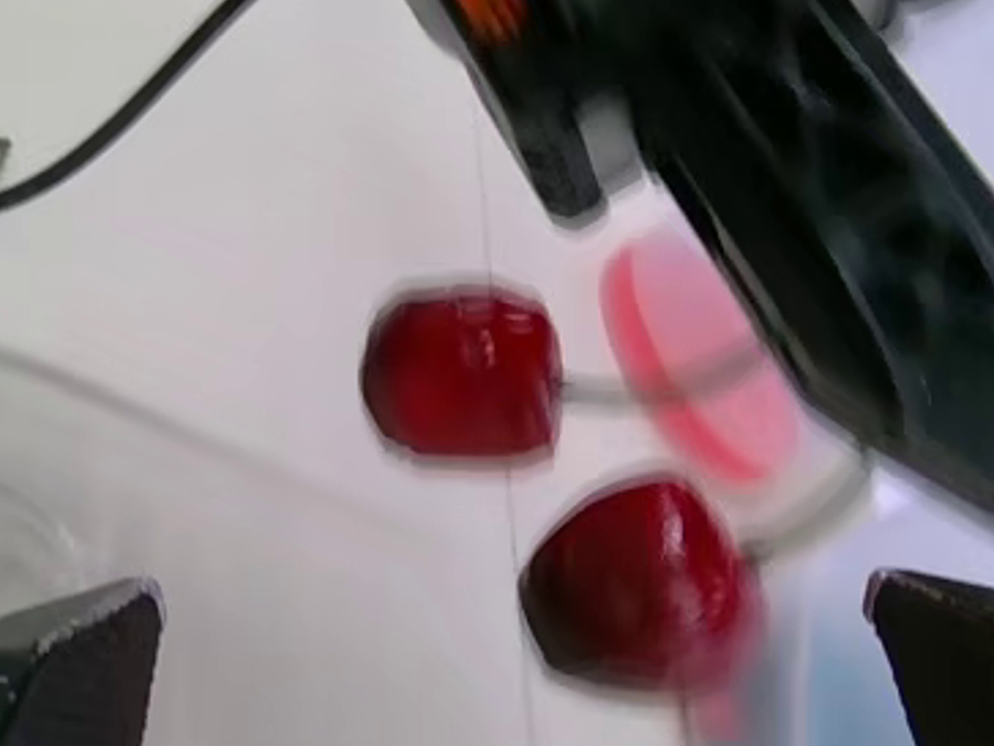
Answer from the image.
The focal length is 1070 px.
the glossy red cherry at (x=637, y=591) depth (inches): 5
the glossy red cherry at (x=637, y=591)_width (inches): 1
